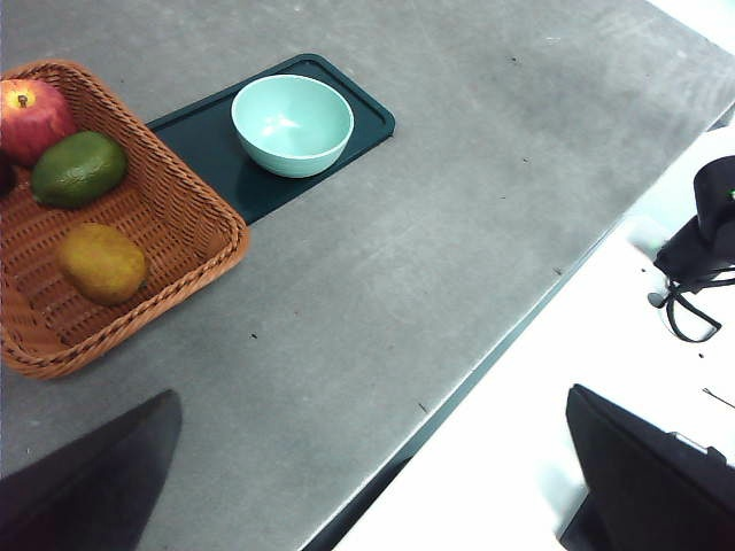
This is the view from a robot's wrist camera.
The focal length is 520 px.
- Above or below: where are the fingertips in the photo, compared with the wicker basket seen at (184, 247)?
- Below
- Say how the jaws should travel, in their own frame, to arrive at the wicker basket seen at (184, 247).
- Left: 0.176 m, then down: 0.071 m, then forward: 0.349 m
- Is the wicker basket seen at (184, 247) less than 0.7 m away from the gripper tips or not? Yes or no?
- Yes
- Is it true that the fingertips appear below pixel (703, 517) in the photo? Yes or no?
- No
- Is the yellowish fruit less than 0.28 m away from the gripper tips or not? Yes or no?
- No
